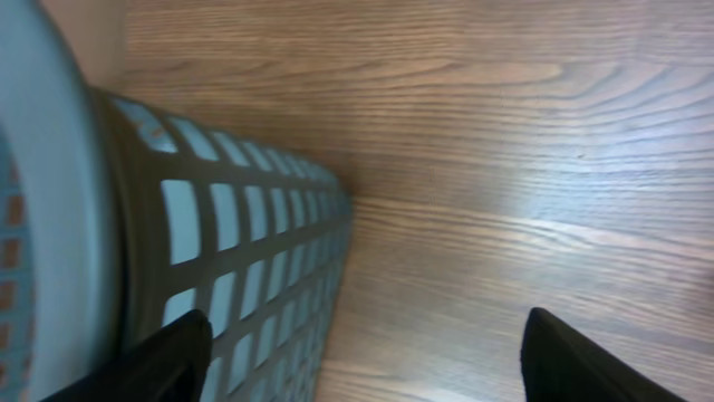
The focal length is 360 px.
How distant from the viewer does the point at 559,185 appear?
11.21 inches

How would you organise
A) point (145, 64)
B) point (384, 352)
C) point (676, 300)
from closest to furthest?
point (676, 300) → point (384, 352) → point (145, 64)

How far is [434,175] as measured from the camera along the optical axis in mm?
318

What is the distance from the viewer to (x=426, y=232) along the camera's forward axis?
322 millimetres

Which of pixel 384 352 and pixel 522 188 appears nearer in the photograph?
pixel 522 188

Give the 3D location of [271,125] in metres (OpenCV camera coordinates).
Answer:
(-0.089, -0.078, 0.370)

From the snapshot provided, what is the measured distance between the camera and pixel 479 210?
306 mm

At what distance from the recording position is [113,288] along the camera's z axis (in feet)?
0.215

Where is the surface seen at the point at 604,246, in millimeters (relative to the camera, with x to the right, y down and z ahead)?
(189, 34, 277)

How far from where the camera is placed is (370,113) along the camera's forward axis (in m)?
0.334

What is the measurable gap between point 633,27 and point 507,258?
19.6 centimetres

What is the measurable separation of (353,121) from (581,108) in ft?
0.617

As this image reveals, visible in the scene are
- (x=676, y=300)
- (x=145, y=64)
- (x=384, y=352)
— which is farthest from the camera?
(x=145, y=64)

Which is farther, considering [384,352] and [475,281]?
[384,352]

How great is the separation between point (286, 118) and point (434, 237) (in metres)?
0.186

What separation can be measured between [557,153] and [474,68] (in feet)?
0.315

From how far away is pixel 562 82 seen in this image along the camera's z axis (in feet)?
0.920

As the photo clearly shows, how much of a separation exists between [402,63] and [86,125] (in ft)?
0.967

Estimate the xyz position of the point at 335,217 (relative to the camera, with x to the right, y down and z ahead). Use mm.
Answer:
(-19, 12, 291)

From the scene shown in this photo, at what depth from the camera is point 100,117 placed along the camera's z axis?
0.066m

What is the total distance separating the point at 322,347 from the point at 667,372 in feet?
0.907

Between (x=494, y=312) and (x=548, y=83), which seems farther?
(x=494, y=312)

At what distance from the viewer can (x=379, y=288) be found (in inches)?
13.37
